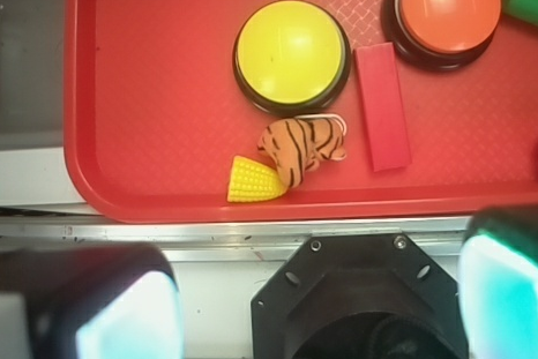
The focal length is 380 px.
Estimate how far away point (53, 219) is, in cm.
28.4
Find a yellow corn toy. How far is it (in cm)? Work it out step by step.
Location: (252, 180)
Edge pixels: (256, 162), (256, 201)
Apparent size = 201 - 162 = 39 px
True size ≈ 2.8 cm
Depth = focal length × true size / apparent size = 380 × 2.8 / 39 = 27.3 cm
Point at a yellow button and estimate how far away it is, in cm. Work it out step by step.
Location: (290, 54)
Edge pixels: (292, 0), (292, 116)
Apparent size = 116 - 0 = 116 px
True size ≈ 8.0 cm
Depth = focal length × true size / apparent size = 380 × 8.0 / 116 = 26.2 cm
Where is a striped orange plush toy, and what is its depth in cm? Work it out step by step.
Location: (301, 144)
Edge pixels: (291, 118), (319, 164)
Apparent size = √((319 - 291)² + (164 - 118)²) = 54 px
True size ≈ 3.7 cm
Depth = focal length × true size / apparent size = 380 × 3.7 / 54 = 26.0 cm
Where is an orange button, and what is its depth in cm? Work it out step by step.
Location: (449, 4)
Edge pixels: (395, 4), (500, 4)
Apparent size = 500 - 395 = 105 px
True size ≈ 7.4 cm
Depth = focal length × true size / apparent size = 380 × 7.4 / 105 = 26.8 cm
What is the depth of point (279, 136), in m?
0.255
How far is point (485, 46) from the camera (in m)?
0.279
